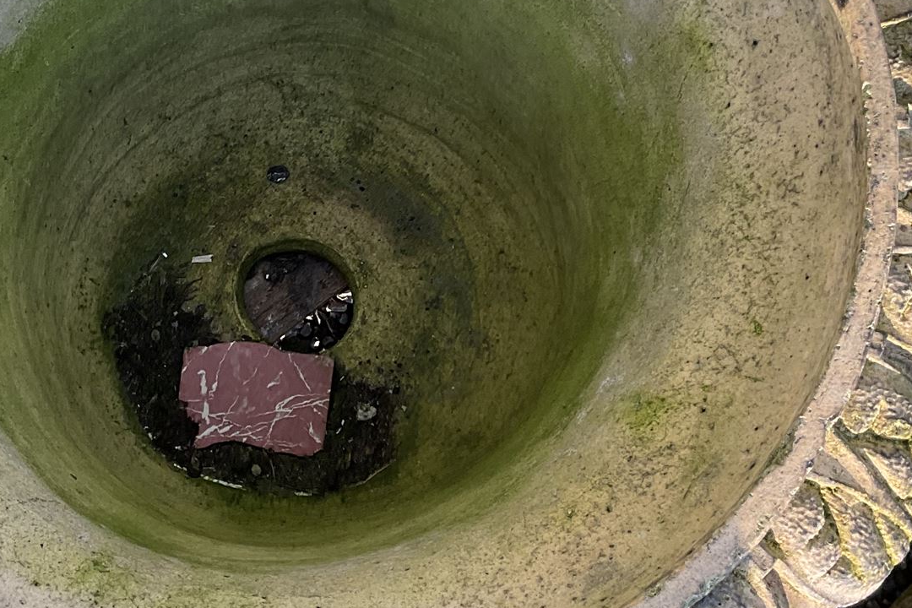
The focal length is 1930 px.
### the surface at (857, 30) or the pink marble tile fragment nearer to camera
The surface at (857, 30)

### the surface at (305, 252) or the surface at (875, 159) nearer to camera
The surface at (875, 159)

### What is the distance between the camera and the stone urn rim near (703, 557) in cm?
84.9 centimetres

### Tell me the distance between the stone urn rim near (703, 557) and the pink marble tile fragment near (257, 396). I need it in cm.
43.6 centimetres

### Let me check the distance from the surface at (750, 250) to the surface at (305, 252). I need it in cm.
41.5 centimetres

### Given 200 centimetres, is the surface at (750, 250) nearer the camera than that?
Yes

